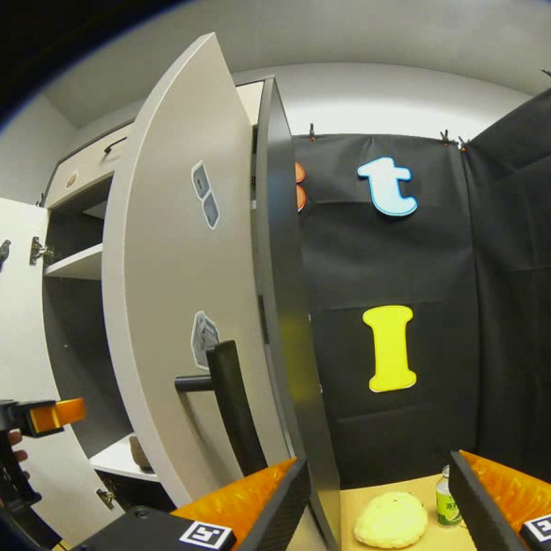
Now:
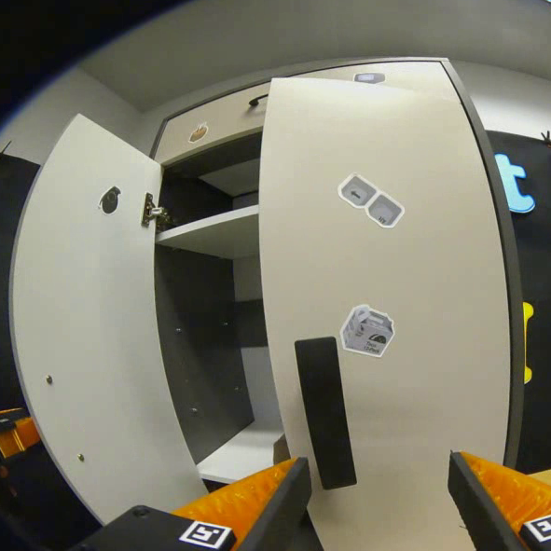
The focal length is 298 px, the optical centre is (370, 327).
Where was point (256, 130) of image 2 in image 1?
[109, 174]
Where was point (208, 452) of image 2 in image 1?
[99, 449]
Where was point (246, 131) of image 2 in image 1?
[102, 176]
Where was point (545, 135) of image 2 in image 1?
[443, 134]
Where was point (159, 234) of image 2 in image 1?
[46, 268]
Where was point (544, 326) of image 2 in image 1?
[426, 329]
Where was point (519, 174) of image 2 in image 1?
[403, 177]
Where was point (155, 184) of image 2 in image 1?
[42, 226]
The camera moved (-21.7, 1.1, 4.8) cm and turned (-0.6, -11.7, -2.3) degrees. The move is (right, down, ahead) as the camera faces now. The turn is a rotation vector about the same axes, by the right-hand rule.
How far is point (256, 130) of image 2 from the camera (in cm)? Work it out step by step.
Same point in image 1: (109, 174)
Lens distortion: too large to triangulate
Estimated depth ≈ 32.1 cm
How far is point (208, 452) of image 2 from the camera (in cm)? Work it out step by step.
Same point in image 1: (99, 449)
Lens distortion: too large to triangulate
Estimated depth ≈ 46.7 cm
